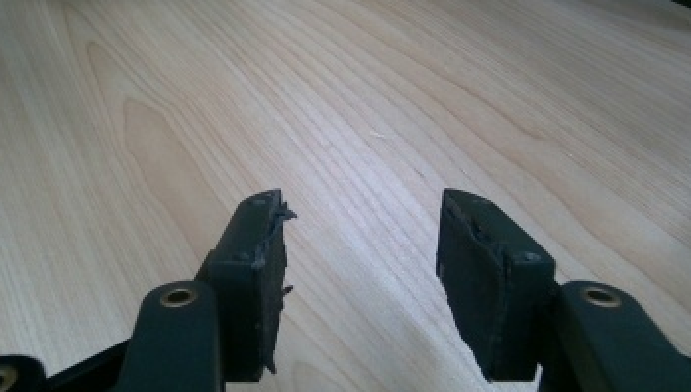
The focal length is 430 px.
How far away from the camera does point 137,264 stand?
0.552 ft

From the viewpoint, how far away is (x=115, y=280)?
16.6 centimetres

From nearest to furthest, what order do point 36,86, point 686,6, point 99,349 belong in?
point 99,349, point 686,6, point 36,86

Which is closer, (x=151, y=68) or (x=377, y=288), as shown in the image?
(x=377, y=288)

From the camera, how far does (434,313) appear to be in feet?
0.484

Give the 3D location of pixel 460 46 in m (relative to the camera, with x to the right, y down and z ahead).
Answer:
(0.054, -0.071, 0.208)

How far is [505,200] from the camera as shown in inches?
6.54

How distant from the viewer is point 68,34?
247 millimetres

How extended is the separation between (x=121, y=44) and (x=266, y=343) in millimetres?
224

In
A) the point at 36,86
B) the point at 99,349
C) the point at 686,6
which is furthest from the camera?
the point at 36,86

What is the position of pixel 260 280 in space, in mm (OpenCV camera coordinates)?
(-15, 15, 74)

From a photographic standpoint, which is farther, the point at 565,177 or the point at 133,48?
the point at 133,48

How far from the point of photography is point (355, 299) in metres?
0.152

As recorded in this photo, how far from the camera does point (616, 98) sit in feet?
0.606

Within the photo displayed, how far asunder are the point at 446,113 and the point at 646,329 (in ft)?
0.451

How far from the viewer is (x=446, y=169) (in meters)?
0.175

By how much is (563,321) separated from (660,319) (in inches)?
3.89

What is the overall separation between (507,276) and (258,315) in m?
0.044

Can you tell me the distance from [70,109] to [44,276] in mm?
92

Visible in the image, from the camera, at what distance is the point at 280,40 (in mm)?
224

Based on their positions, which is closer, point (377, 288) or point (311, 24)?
point (377, 288)

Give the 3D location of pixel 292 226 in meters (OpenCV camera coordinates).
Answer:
(-0.021, 0.012, 0.169)

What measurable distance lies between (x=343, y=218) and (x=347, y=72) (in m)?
0.078
